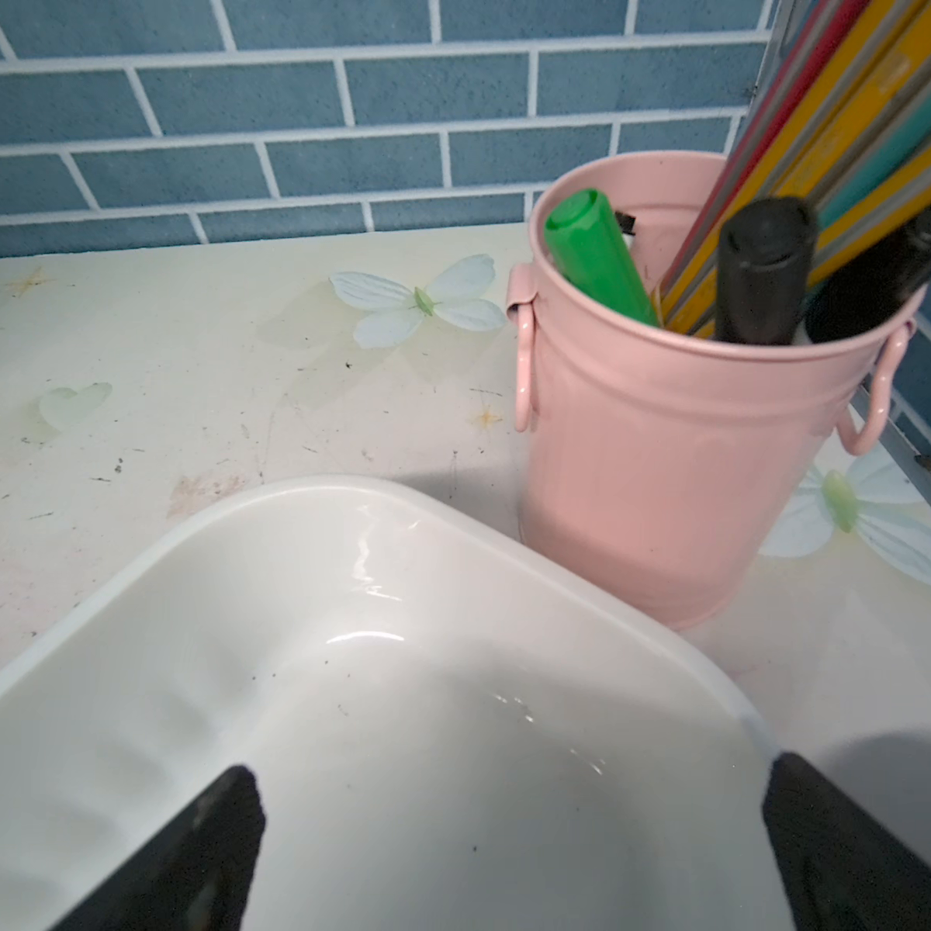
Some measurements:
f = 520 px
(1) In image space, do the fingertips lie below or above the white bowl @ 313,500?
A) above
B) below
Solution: B
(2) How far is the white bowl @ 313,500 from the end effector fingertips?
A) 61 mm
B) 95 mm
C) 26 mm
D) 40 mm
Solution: B
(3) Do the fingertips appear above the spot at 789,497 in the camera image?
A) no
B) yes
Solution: A
